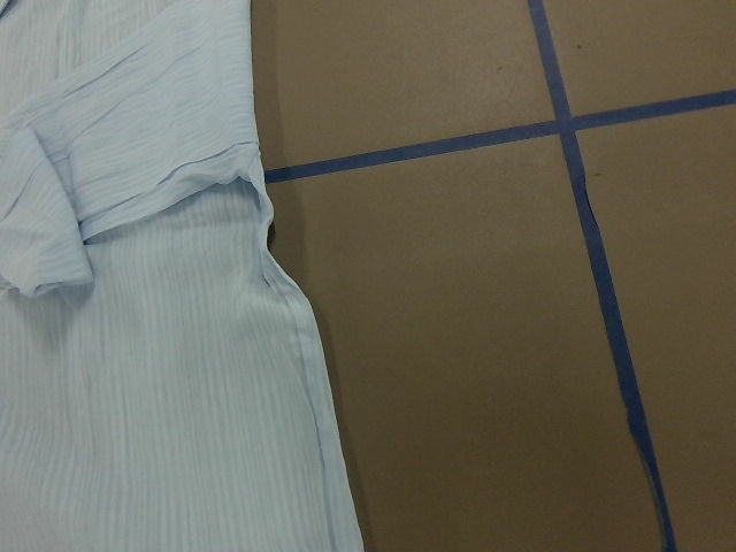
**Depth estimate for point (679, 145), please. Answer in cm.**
33.1 cm

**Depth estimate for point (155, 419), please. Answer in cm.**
32.7 cm

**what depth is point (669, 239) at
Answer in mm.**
315 mm

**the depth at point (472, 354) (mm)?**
313 mm

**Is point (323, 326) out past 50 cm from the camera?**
No

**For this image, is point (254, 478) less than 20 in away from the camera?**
Yes

